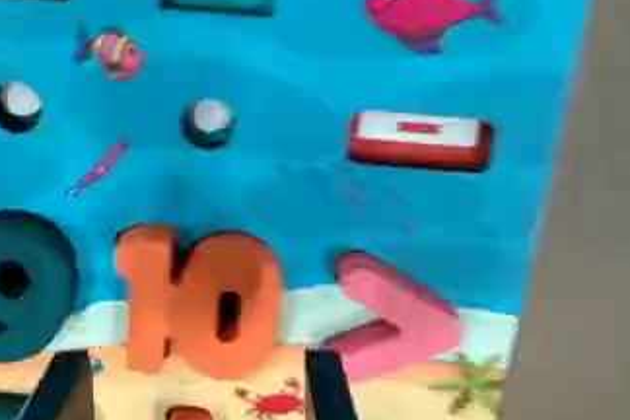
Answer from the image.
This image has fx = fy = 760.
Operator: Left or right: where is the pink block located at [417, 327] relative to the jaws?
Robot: right
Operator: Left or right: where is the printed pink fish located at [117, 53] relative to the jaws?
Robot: left
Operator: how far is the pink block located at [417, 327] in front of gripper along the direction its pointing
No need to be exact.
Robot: 4 cm
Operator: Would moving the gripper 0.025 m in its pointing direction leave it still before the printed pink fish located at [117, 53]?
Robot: yes
